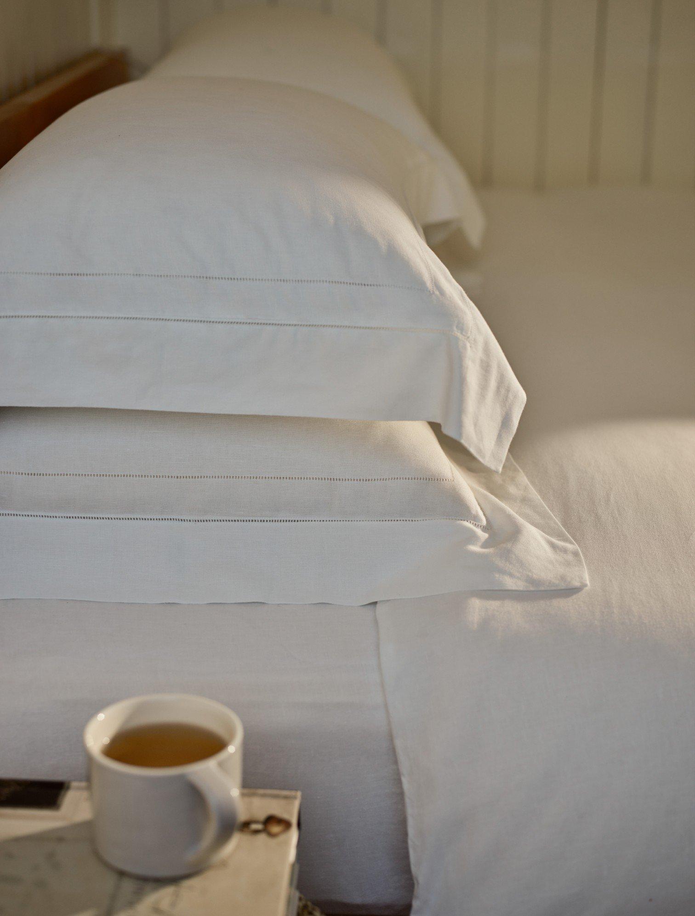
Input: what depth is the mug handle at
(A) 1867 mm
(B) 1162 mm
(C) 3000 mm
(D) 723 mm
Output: (D)
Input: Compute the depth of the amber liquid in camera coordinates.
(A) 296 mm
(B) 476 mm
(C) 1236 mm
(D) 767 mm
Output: (D)
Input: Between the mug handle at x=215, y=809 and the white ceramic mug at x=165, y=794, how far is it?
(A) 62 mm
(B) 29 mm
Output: (B)
